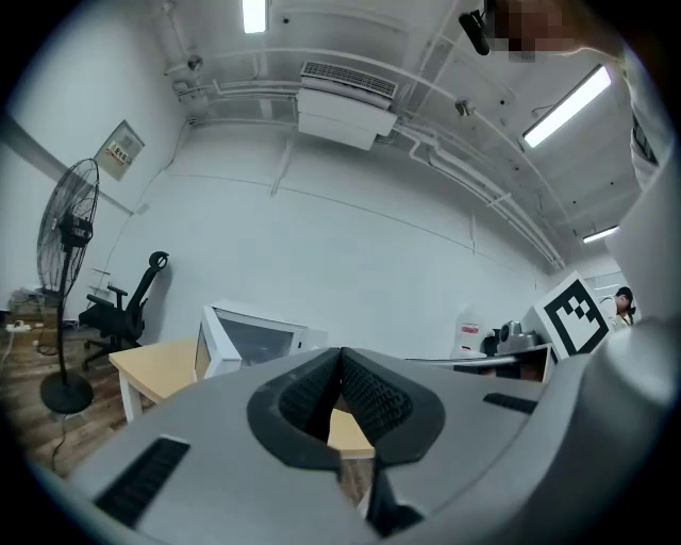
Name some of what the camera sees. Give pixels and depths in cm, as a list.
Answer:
- oven (262, 337): 72.5 cm

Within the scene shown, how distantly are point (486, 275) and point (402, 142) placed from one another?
97.73 inches

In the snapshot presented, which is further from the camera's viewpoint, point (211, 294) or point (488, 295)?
point (488, 295)

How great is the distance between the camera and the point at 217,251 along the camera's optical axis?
140.8 centimetres

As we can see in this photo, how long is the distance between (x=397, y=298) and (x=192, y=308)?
7.047ft

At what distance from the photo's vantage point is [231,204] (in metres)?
1.520

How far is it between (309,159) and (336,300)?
178.9cm

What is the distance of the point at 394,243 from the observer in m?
1.806

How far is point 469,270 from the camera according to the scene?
199.6 centimetres

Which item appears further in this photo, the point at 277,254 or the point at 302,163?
the point at 302,163

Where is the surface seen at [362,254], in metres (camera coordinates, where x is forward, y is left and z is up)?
(1.699, -0.243, 0.153)

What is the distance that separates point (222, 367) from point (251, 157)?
237.4cm

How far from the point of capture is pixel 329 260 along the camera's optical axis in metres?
1.617

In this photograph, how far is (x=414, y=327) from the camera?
166.2 centimetres

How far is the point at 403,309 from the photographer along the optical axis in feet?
5.500

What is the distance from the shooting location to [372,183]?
192.6 centimetres

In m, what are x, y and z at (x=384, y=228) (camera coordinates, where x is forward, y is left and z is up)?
(1.821, -0.530, 0.482)

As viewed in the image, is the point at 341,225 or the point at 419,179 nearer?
the point at 341,225
